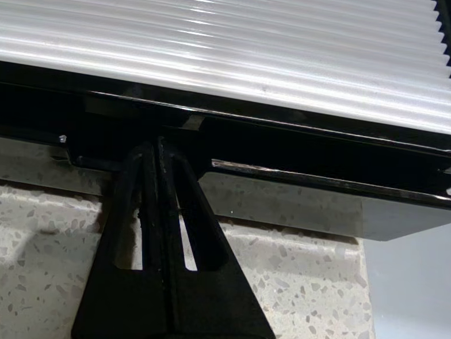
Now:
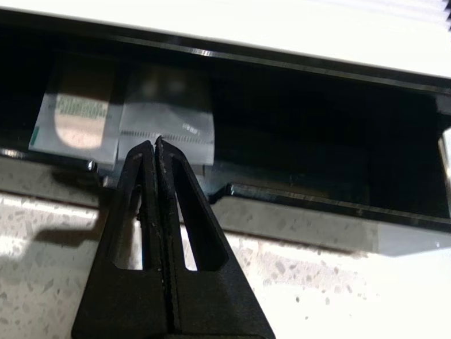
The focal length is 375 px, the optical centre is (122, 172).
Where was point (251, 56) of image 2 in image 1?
[223, 110]
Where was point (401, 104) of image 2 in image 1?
[397, 162]
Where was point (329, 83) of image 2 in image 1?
[314, 140]
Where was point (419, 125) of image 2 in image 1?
[417, 184]
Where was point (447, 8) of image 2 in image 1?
[445, 53]
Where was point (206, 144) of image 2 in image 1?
hidden
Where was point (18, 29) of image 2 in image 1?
out of view
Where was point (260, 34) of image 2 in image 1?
[234, 83]
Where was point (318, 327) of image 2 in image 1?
out of view
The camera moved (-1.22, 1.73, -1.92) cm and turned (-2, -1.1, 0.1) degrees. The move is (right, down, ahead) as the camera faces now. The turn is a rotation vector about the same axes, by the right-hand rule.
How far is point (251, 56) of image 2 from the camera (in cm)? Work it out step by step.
Match in image 1: (223, 110)
Lens distortion: small
With the camera's turn undone = (223, 110) rotated by (2, 1.1, -0.1) degrees = (231, 96)
Shift in y = 96 - 56 = 40 px
Pixels from centre = 96 - 172 = -76 px
Depth = (focal length × move down - pixels from centre × move ahead) / shift = (375 × 1.73 - (-76) × (-1.92)) / 40 = (648.75 - 145.92) / 40 = 502.83 / 40 = 12.6 cm
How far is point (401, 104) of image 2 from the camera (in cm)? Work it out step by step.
Match in image 1: (397, 162)
Lens distortion: small
With the camera's turn undone = (397, 162) rotated by (2, 1.1, -0.1) degrees = (409, 148)
Shift in y = 148 - 104 = 44 px
Pixels from centre = 148 - 172 = -24 px
Depth = (focal length × move down - pixels from centre × move ahead) / shift = (375 × 1.73 - (-24) × (-1.92)) / 44 = (648.75 - 46.08) / 44 = 602.67 / 44 = 13.7 cm
